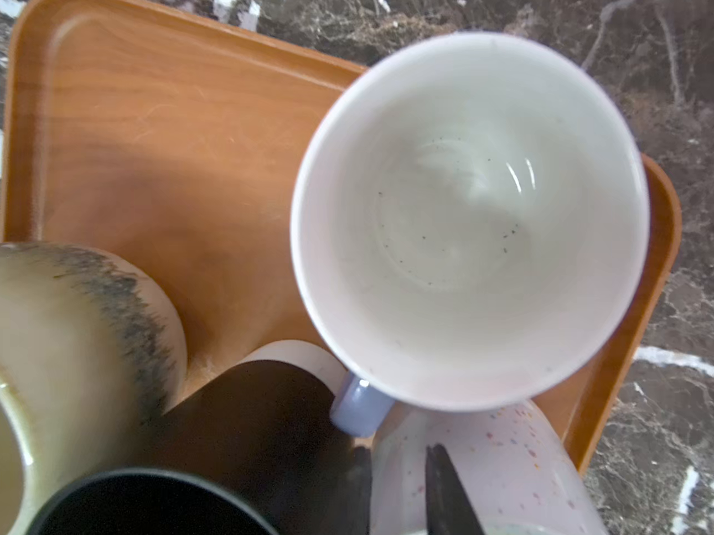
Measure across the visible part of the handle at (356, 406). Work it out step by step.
Physical size ≈ 1.6 cm
Opposite edges: (336, 394), (381, 422)
Size in the image = √((381 − 336)² + (422 − 394)²) = 53 px
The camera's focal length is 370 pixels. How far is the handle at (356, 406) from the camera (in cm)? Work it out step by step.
Distance = focal length × physical size / size in the image = 370 × 1.6 / 53 = 11.2 cm
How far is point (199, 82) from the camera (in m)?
0.174
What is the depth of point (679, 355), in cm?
18.3
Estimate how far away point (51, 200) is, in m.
0.190
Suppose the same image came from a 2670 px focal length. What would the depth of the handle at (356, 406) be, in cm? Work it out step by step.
Distance = focal length × physical size / size in the image = 2670 × 1.6 / 53 = 80.6 cm
